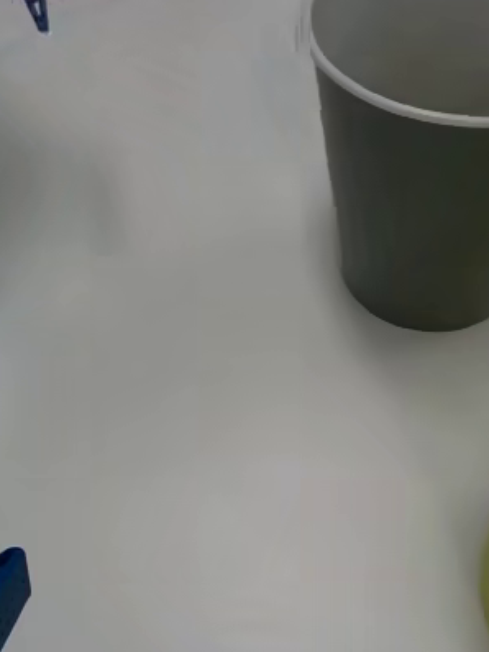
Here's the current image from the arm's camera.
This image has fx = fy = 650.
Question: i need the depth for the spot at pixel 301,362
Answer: 51.8 centimetres

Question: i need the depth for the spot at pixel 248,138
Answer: 67.4 centimetres

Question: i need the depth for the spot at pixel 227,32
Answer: 78.5 centimetres

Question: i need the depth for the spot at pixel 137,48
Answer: 78.2 centimetres

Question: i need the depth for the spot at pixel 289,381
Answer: 50.8 centimetres

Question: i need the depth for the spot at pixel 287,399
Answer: 50.0 centimetres

